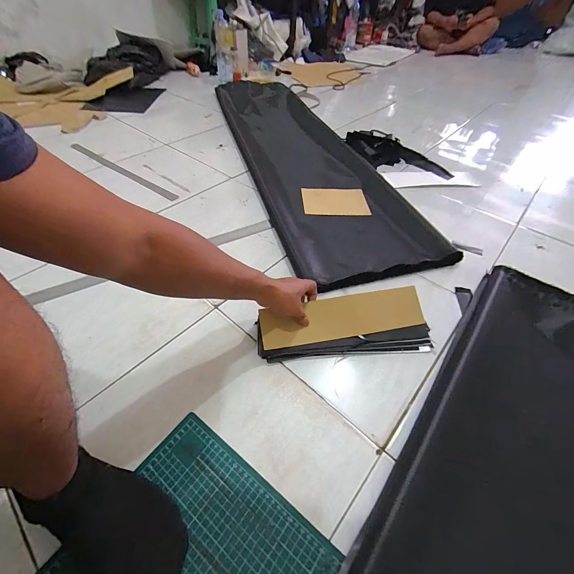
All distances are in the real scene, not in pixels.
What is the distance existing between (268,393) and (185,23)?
2680 mm

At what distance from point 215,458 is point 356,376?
0.885ft

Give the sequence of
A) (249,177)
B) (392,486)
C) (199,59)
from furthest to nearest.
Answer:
(199,59) > (249,177) > (392,486)

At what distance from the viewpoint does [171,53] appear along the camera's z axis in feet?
6.17

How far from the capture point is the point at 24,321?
18.8 centimetres

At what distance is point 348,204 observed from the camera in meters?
0.91

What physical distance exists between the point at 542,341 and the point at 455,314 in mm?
164

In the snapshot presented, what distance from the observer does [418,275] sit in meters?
0.72

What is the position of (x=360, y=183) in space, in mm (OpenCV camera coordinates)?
(248, -351, 995)

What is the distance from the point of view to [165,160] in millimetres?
1117

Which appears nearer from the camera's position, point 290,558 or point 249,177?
point 290,558

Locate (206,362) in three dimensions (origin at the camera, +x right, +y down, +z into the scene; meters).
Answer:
(-0.151, 0.140, 0.545)

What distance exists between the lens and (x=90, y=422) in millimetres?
452

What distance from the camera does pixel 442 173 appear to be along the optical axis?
1.08 metres

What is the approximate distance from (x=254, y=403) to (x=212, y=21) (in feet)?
8.03

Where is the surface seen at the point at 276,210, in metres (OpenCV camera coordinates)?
(-0.033, -0.225, 0.864)

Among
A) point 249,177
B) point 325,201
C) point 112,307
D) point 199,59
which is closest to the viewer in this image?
point 112,307

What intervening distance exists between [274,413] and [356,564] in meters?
0.21

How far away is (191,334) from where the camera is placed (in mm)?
590

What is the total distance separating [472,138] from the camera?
158.1 cm

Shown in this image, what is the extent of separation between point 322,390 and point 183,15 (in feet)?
8.93

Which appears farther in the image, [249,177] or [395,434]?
[249,177]

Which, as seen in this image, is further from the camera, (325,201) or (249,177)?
(249,177)
